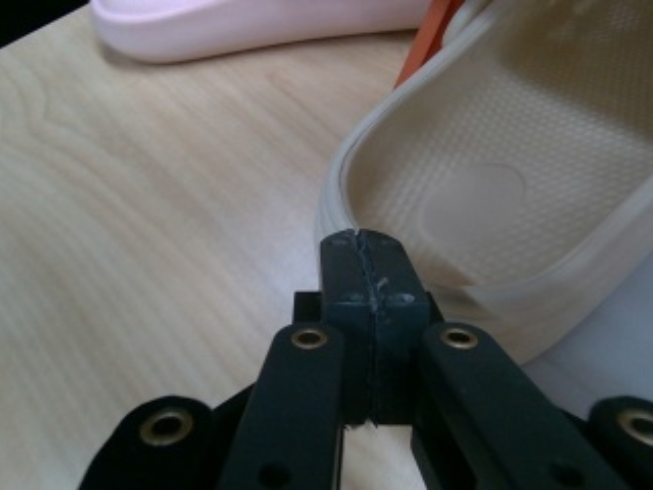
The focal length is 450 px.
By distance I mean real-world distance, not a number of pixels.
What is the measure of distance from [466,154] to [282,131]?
0.322ft

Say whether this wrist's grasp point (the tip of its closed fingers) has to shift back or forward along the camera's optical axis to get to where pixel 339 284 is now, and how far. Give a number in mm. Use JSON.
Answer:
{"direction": "back", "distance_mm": 27}

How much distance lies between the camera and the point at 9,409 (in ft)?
0.527

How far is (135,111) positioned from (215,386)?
16.4cm

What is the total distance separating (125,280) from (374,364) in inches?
5.53

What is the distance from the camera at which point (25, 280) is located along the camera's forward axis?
0.190 m

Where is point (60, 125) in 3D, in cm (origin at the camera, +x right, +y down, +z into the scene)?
(-14.7, -6.6, 24.2)

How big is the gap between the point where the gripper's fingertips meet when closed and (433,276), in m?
0.037

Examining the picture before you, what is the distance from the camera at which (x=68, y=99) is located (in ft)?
0.832

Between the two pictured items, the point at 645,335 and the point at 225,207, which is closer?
the point at 645,335

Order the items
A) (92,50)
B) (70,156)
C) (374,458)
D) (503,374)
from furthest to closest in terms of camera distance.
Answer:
(92,50) > (70,156) > (374,458) > (503,374)

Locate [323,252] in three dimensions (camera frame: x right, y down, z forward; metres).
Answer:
(-0.001, 0.002, 0.101)

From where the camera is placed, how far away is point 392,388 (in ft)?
0.264

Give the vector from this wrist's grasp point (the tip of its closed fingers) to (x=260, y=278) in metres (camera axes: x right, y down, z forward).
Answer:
(-0.034, 0.007, 0.067)

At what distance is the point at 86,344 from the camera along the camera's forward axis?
0.171 m

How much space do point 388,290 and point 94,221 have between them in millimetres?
171

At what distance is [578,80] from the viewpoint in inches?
6.63

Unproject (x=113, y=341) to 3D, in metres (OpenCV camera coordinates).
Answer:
(-0.083, 0.038, 0.171)

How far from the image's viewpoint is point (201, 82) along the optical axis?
0.249 metres

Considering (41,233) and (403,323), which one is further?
(41,233)

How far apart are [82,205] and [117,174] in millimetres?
22

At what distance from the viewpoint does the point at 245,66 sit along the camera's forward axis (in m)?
0.253

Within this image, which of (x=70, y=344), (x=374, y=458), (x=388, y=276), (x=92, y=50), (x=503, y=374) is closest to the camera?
(x=503, y=374)

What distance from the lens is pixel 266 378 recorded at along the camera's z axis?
6.3 centimetres

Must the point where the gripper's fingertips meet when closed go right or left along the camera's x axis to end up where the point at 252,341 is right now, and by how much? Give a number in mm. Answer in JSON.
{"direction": "left", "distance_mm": 35}

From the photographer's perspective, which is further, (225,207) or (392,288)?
(225,207)

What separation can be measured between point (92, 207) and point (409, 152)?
5.92 inches
